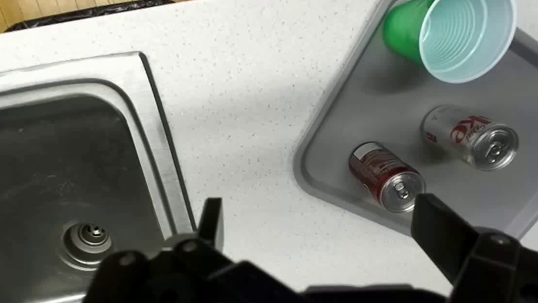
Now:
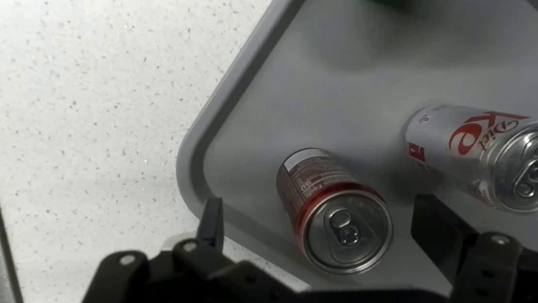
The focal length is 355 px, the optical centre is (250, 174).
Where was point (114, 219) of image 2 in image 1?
[254, 198]
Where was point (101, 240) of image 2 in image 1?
[247, 211]
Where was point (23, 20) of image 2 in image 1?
[199, 95]
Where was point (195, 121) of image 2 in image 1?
[300, 137]
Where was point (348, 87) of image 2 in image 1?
[387, 102]
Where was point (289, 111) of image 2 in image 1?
[353, 122]
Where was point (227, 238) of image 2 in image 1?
[321, 200]
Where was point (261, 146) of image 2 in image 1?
[337, 144]
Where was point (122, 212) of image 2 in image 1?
[258, 193]
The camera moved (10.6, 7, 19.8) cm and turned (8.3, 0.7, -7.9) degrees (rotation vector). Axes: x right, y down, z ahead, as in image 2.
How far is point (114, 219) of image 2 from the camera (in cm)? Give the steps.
In image 1: (254, 198)
Lens distortion: small
With the camera's turn undone = (254, 198) rotated by (-8.3, -0.7, 7.9) degrees = (243, 250)
Disparity in x = 243 − 114 = 129 px
Pixels from centre = 243 − 250 = -7 px
Depth = (focal length × move right − pixels from centre × move ahead) ÷ disparity = (355 × 10.6 − (-7) × 19.8) ÷ 129 = (3763 − (-138.6)) ÷ 129 = 3901.6 ÷ 129 = 30.2 cm
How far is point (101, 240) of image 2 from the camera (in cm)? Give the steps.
In image 1: (247, 211)
Lens distortion: small
With the camera's turn undone = (247, 211) rotated by (-8.3, -0.7, 7.9) degrees = (234, 263)
Disparity in x = 234 − 101 = 133 px
Pixels from centre = 234 − 250 = -16 px
Depth = (focal length × move right − pixels from centre × move ahead) ÷ disparity = (355 × 10.6 − (-16) × 19.8) ÷ 133 = (3763 − (-316.8)) ÷ 133 = 4079.8 ÷ 133 = 30.7 cm
